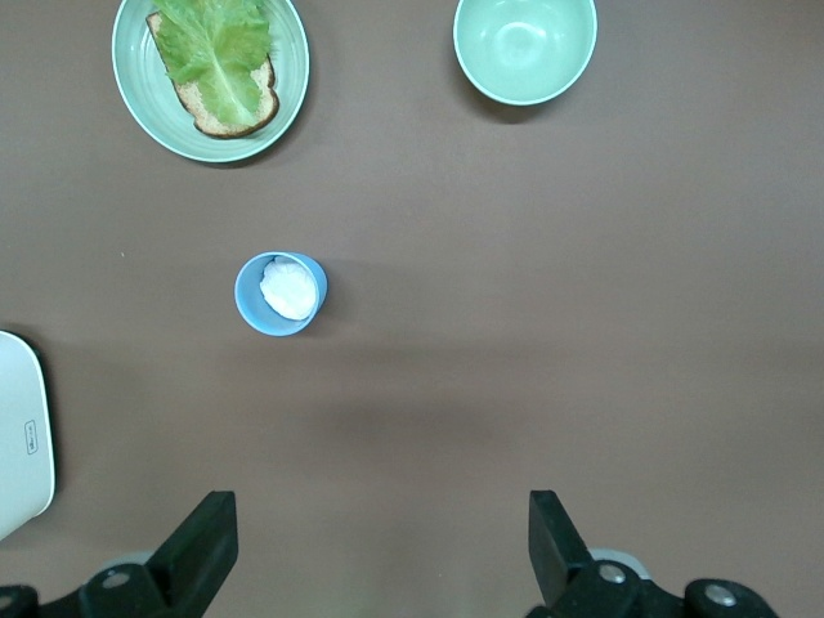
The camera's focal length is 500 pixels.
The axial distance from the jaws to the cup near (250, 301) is 34.8cm.
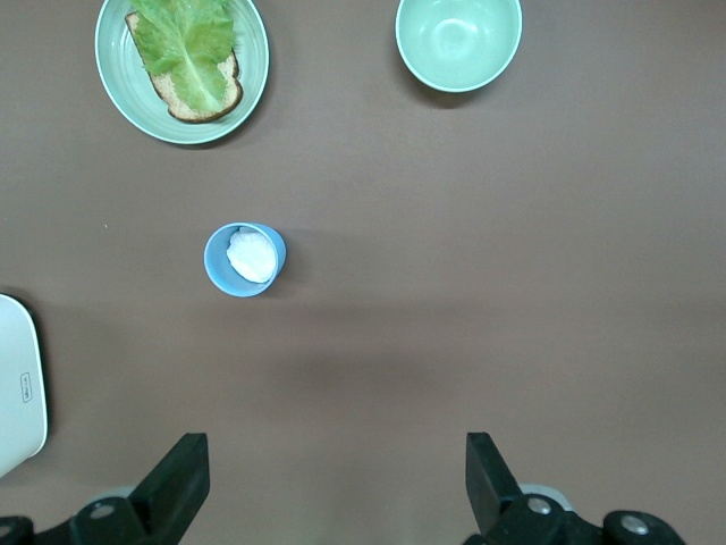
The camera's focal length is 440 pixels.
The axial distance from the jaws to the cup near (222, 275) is 34.9cm.
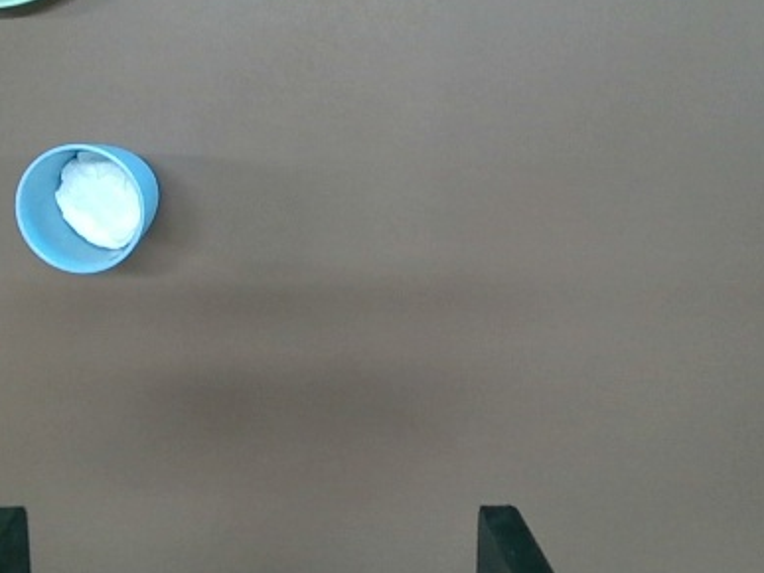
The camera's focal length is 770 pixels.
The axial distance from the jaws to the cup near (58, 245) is 35.2cm.
